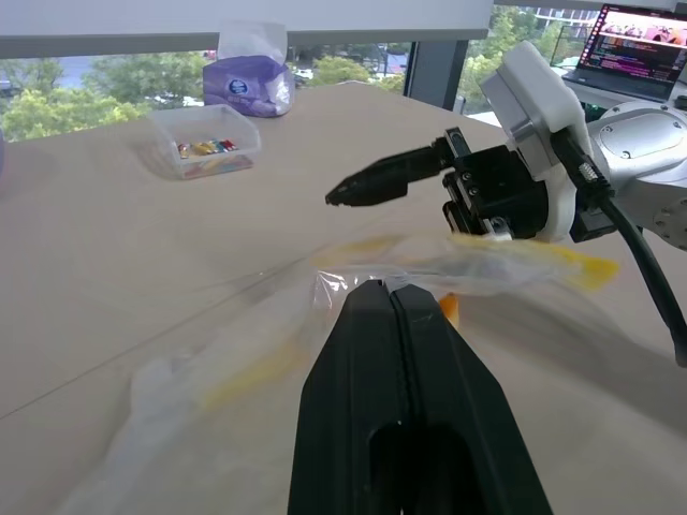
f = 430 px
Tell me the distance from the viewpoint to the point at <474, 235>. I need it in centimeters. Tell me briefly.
23.3 cm.
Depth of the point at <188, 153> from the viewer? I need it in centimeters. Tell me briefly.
50.4 cm, roughly.
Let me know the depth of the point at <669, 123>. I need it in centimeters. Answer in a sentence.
The point at <669, 123> sits about 24.9 cm away.
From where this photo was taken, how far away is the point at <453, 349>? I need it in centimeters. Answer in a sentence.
It's 6.8 cm away.
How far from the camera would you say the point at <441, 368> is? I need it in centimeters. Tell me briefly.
6.4 cm.
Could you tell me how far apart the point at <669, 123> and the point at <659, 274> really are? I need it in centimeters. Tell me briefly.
Around 12.4 cm, point to point.
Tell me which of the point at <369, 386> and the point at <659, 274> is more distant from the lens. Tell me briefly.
Probably the point at <659, 274>.
